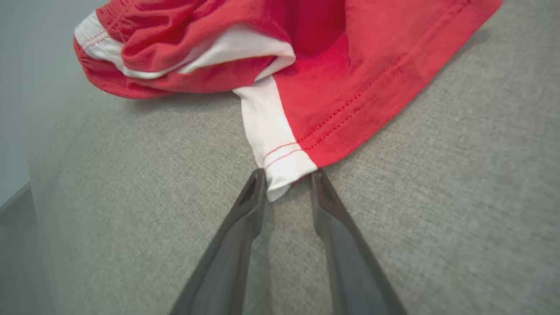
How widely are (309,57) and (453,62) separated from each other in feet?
0.23

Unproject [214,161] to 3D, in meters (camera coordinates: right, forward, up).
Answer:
(-0.036, 0.119, -0.002)

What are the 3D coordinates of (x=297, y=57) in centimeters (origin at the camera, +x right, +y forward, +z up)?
(1.0, 12.4, 5.7)

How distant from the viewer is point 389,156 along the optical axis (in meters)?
0.09

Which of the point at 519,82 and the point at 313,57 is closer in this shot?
the point at 519,82

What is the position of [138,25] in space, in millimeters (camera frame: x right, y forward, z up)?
(-81, 121, 76)

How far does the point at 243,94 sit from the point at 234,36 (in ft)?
0.10

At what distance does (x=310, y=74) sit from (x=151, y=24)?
0.309ft

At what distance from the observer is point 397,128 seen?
0.09 metres

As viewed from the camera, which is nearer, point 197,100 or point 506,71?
point 506,71

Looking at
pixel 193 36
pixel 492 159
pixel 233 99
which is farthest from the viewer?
pixel 233 99

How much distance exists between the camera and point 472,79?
3.67 inches

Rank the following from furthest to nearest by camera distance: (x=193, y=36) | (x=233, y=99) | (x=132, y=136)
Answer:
(x=132, y=136) > (x=233, y=99) > (x=193, y=36)

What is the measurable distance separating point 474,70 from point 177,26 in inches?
5.82

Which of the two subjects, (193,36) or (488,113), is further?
(193,36)

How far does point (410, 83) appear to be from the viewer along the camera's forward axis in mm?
91

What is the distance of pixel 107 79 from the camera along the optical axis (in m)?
0.15

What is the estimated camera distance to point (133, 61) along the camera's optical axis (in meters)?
0.12

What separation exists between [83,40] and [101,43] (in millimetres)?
15

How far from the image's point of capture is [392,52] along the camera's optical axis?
93 mm

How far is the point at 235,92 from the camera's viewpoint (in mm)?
131

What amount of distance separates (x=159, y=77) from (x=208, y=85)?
0.099ft

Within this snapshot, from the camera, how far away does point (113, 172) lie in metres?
0.15
